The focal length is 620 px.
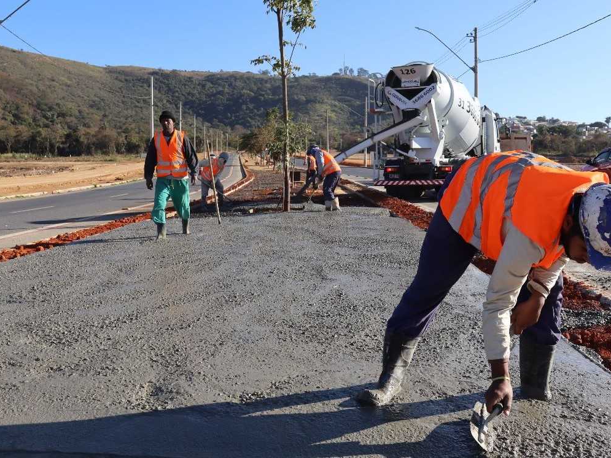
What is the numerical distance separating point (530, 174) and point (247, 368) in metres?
2.00

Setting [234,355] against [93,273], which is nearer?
[234,355]

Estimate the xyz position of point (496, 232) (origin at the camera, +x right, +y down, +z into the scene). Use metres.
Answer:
(0.79, 0.02, 2.59)

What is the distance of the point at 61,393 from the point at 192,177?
6080 mm

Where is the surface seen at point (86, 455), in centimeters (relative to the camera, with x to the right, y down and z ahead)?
(-93, 96, 263)

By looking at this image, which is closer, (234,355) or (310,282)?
(234,355)

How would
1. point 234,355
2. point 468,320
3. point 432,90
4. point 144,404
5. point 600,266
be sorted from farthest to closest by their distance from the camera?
point 432,90
point 468,320
point 234,355
point 144,404
point 600,266

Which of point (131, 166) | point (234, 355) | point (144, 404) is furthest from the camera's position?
point (131, 166)

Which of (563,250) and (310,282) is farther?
(310,282)

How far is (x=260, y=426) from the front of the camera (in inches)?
115

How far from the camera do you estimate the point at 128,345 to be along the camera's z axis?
13.4 feet

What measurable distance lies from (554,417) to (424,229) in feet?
23.3

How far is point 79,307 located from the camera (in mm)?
5046

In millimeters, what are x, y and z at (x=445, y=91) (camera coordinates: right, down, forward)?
(3554, -3486, 15942)

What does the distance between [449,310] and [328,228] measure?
17.7ft

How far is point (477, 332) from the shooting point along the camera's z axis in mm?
4411

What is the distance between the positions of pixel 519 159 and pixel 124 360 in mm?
2548

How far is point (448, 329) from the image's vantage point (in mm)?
4457

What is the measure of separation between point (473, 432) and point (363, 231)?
23.4ft

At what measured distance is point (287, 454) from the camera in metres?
2.68

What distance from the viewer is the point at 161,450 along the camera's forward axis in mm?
2657

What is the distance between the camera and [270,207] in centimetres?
1427

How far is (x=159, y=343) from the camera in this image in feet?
13.6
